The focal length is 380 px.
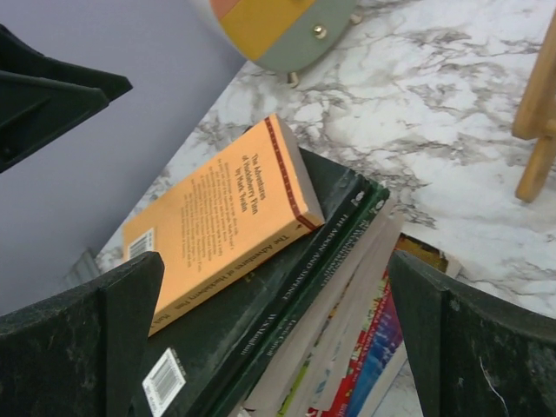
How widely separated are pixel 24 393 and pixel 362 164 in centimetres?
46.4

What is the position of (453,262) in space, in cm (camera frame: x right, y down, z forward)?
(16.5, 5.1, 34.7)

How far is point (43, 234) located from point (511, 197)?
792mm

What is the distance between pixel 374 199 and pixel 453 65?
34.8 centimetres

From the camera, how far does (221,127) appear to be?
0.734 metres

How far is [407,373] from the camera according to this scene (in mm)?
352

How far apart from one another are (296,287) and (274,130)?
0.114 metres

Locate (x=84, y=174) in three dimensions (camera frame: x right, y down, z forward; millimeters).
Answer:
(-377, -67, 744)

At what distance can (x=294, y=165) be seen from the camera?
0.243 metres

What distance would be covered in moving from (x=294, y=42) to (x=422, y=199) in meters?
0.336

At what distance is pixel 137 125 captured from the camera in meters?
0.763

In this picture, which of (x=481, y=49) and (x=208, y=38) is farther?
(x=208, y=38)

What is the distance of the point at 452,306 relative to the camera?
0.294 ft

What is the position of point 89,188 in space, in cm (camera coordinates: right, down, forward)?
(-37.5, -3.9, 76.1)

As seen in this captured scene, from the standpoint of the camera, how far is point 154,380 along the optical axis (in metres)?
0.257

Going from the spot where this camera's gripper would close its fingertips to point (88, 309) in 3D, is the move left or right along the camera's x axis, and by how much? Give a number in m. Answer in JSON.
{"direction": "left", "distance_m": 0.045}

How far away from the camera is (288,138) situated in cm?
27.3

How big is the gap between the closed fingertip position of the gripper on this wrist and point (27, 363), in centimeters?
9.0

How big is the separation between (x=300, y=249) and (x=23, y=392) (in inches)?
6.93

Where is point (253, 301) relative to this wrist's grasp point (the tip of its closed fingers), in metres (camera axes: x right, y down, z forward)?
(-0.014, 0.039, 0.090)

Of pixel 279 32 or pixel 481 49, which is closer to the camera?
pixel 481 49

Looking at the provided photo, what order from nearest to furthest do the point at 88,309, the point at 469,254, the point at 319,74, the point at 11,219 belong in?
1. the point at 88,309
2. the point at 469,254
3. the point at 319,74
4. the point at 11,219

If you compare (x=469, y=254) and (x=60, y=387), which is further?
(x=469, y=254)

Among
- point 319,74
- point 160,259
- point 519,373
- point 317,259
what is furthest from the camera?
point 319,74

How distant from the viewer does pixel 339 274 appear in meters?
0.296

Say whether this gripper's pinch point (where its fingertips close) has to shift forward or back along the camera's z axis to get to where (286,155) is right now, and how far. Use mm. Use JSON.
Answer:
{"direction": "forward", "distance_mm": 103}

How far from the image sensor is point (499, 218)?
0.367 m
